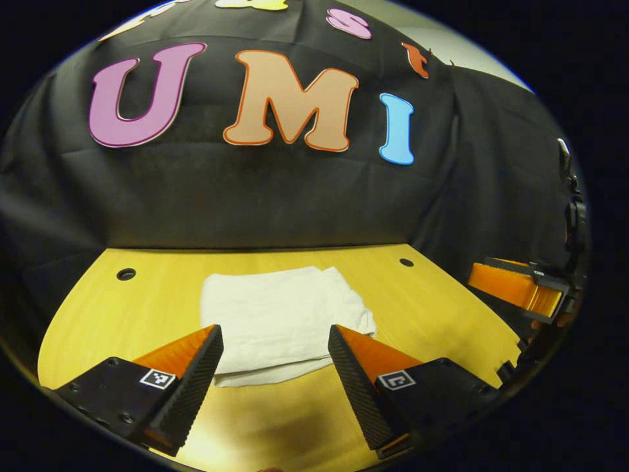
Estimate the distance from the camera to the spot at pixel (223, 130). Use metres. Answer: 0.388
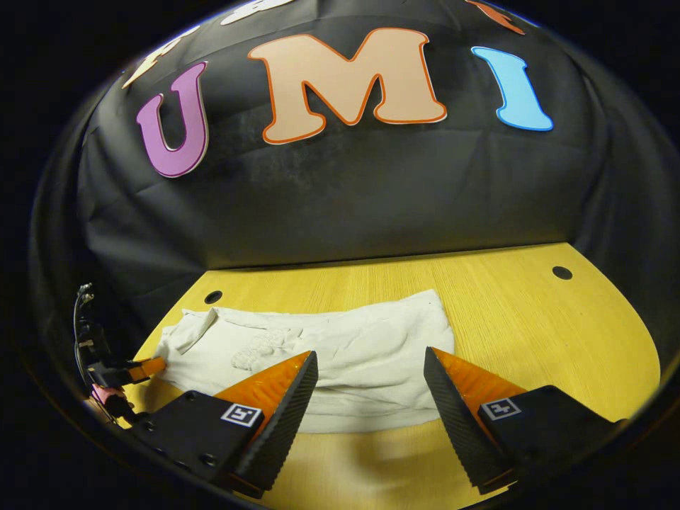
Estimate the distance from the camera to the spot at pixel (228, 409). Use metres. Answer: 0.068
